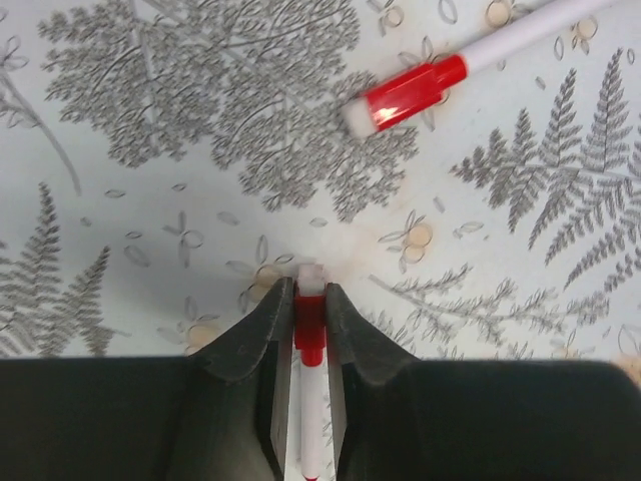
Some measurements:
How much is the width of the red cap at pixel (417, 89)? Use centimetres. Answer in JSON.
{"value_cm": 1.2}
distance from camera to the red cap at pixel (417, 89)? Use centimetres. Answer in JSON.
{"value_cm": 12.2}
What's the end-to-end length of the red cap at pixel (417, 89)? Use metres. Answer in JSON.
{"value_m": 0.034}
